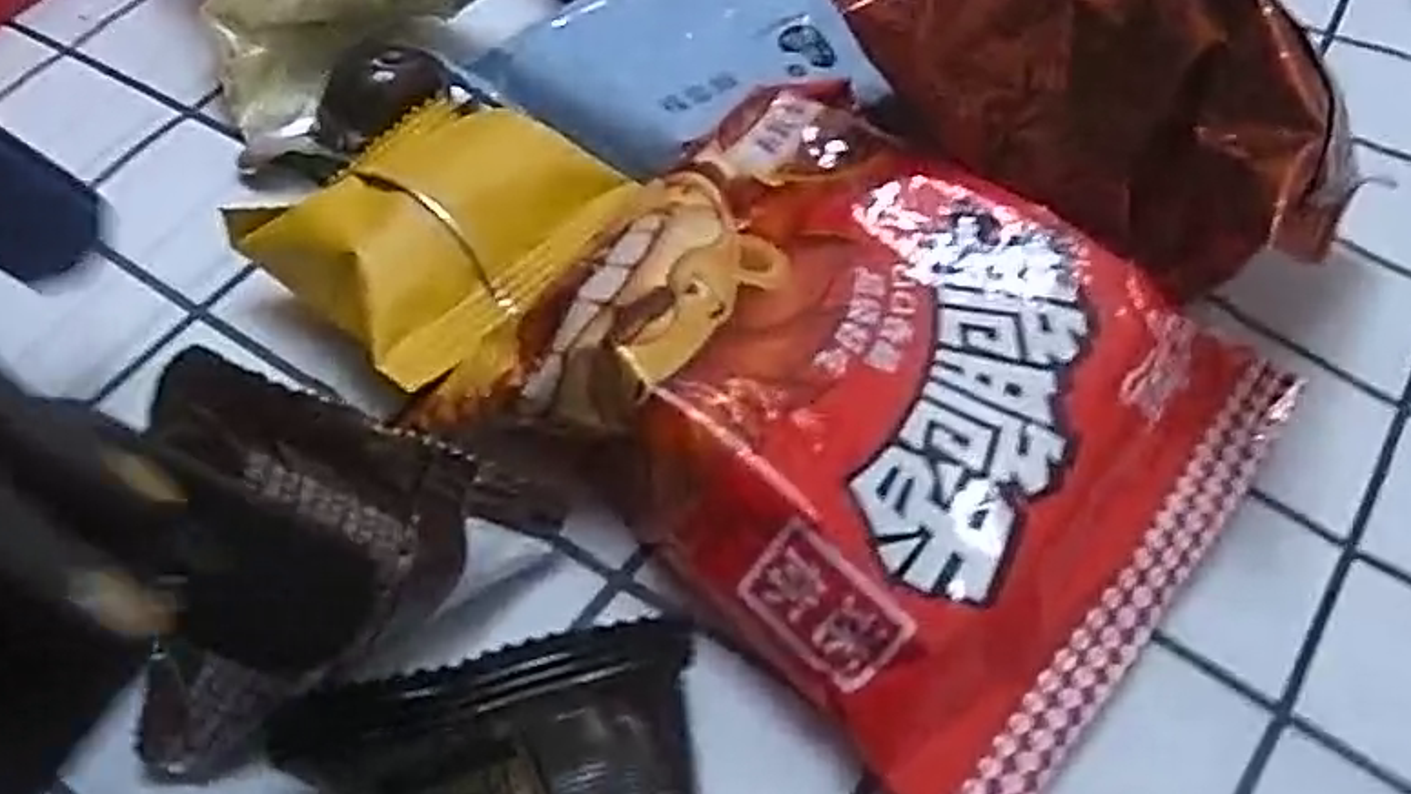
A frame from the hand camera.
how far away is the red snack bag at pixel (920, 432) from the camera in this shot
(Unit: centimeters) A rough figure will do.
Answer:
19 centimeters.
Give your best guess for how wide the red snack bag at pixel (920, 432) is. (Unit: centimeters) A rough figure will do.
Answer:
10 centimeters.
